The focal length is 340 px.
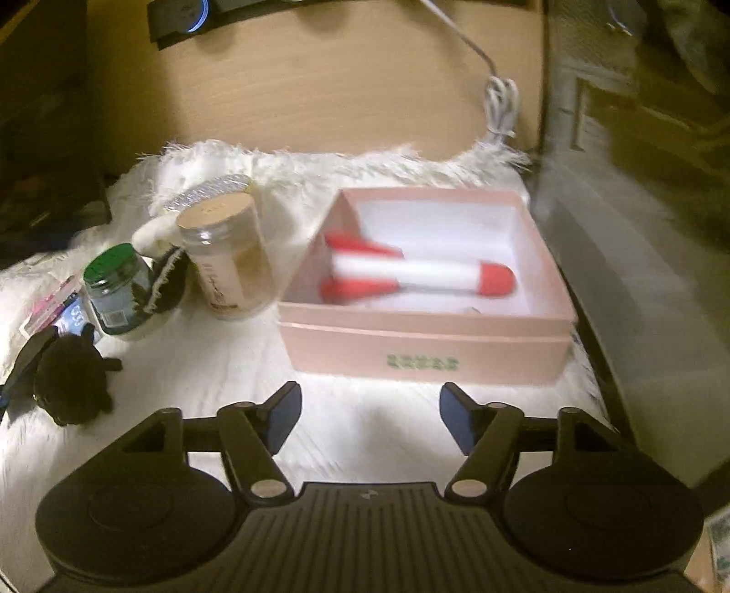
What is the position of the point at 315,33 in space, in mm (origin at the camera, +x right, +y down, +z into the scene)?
(-60, -327, 302)

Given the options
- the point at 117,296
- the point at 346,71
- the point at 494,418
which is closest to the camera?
the point at 494,418

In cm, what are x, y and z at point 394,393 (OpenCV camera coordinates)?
(2.0, 5.7, 23.1)

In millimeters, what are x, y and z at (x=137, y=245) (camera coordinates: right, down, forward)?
(-216, -63, 267)

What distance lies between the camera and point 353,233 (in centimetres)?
36.5

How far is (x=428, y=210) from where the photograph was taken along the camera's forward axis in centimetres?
34.4

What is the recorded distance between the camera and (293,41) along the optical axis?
0.309 meters

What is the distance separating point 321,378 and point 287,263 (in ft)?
0.530

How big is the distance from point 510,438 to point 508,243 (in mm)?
317

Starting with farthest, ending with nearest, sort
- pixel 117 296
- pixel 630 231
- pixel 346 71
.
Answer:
1. pixel 346 71
2. pixel 117 296
3. pixel 630 231

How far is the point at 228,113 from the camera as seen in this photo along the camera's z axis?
37.0 centimetres

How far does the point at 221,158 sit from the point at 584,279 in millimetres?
423

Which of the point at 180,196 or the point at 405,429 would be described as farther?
the point at 180,196

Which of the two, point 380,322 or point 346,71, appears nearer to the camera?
point 380,322

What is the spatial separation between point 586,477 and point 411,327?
0.154m

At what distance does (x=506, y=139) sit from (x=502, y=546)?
0.391 m

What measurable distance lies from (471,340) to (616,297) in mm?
135

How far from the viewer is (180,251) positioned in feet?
0.852

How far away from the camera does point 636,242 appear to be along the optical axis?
0.632 ft

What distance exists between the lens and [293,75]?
338mm

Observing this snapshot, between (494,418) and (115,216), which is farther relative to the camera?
(115,216)

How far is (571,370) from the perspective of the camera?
22.3cm

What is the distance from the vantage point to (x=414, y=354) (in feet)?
0.704
